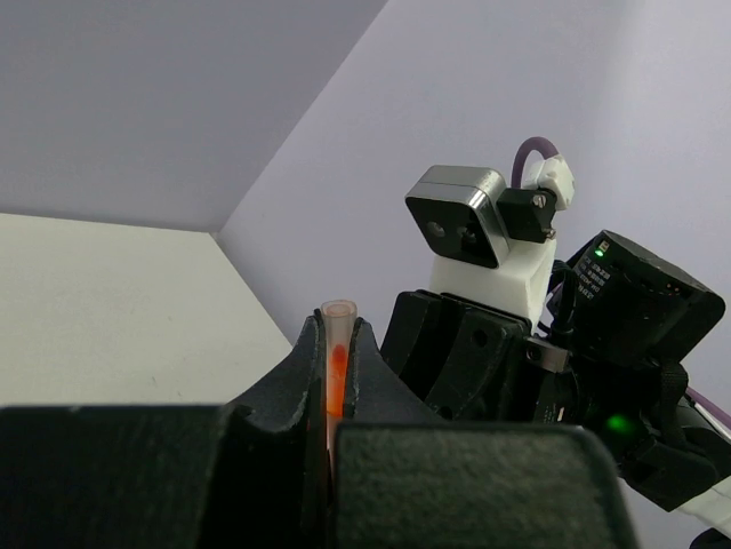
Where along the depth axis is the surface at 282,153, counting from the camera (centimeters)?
88cm
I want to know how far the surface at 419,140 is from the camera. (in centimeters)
75cm
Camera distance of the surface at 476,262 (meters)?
0.20m
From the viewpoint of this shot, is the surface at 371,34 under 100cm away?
yes
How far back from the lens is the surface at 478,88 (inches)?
28in
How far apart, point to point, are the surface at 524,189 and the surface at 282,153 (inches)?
30in
